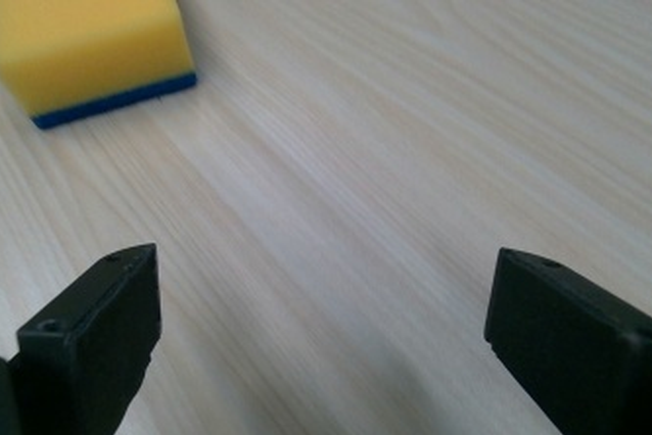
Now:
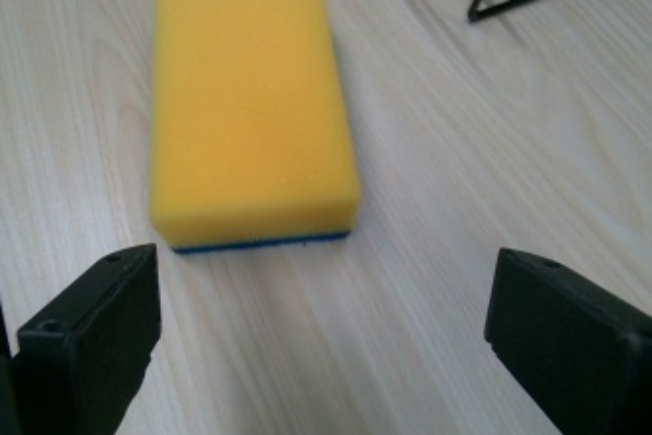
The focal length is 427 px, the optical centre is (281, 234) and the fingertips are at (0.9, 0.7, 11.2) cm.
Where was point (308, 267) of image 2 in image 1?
[172, 121]
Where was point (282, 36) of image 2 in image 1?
out of view
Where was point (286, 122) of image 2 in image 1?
out of view
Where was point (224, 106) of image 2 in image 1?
out of view
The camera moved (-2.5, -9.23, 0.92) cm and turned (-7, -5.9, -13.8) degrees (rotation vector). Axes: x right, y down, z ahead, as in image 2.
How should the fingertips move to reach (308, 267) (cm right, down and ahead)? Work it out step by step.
Same point in image 1: (172, 121)
Lens distortion: small
With the camera's turn undone = (172, 121) rotated by (7, 5.9, 13.8) degrees = (251, 48)
Parallax in y = 48 - 267 = -219 px
Pixels from centre = 48 - 234 = -186 px
Depth = (focal length * move down - pixels from centre * move ahead) / parallax = (427 * (-9.23) - (-186) * 0.92) / (-219) = (-3941.21 - (-171.12)) / (-219) = -3770.09 / (-219) = 17.2 cm
Right of the camera = (x - centre x) * depth / focal length = (308 - 281) * 17.2 / 427 = 1.1 cm
Down from the camera = (y - centre y) * depth / focal length = (267 - 234) * 17.2 / 427 = 1.3 cm
From the fingertips = (right, down, depth) - fingertips = (1.1, 1.3, 17.2) - (0.9, 0.7, 11.2) = (0.2, 0.6, 6.0) cm
Between the fingers? no
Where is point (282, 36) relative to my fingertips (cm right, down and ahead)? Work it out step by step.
Same point in image 1: out of view, so can't triangulate
Estimated depth: about 16.2 cm
Right of the camera = (x - centre x) * depth / focal length = (282 - 281) * 16.2 / 427 = 0.0 cm
Down from the camera = (y - centre y) * depth / focal length = (36 - 234) * 16.2 / 427 = -7.5 cm
From the fingertips = (right, down, depth) - fingertips = (0.0, -7.5, 16.2) - (0.9, 0.7, 11.2) = (-0.9, -8.2, 5.0) cm
Between the fingers? no
